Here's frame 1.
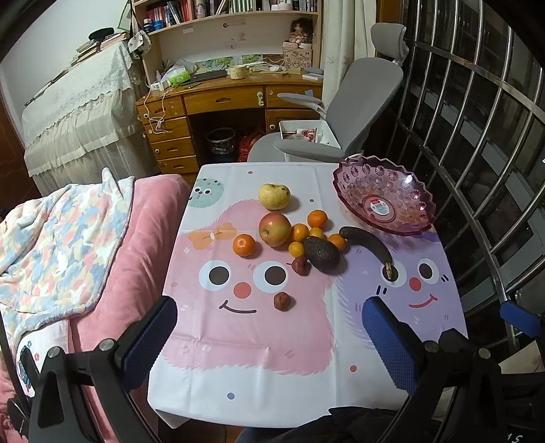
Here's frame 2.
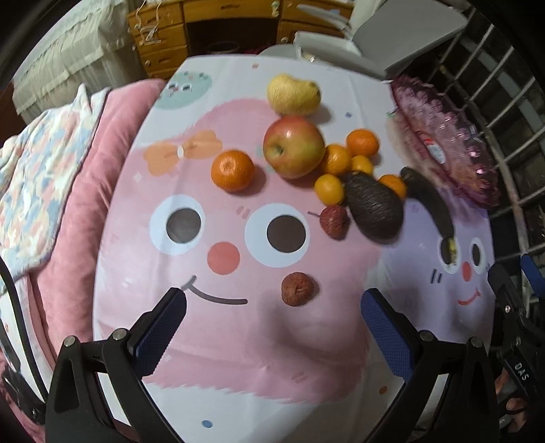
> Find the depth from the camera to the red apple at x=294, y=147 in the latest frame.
The red apple at x=294, y=147 in the latest frame sits about 193 millimetres away.
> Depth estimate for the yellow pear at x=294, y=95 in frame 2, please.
Depth: 222 millimetres.
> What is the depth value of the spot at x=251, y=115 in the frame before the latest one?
Approximately 1651 millimetres.
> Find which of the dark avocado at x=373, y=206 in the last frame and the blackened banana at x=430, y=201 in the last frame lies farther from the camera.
The blackened banana sits farther back.
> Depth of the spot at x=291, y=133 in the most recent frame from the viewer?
The depth is 191 millimetres.
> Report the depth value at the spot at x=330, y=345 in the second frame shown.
Maybe 194 millimetres.
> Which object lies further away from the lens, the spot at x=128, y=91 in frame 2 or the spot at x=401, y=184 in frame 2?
The spot at x=128, y=91 in frame 2 lies farther out.
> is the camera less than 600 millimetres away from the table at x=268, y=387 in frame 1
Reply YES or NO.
YES.
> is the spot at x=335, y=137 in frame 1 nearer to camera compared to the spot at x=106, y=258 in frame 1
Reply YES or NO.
NO.
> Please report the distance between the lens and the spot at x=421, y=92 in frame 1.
Its depth is about 603 millimetres.
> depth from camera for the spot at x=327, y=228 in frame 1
Looks like 503 millimetres.
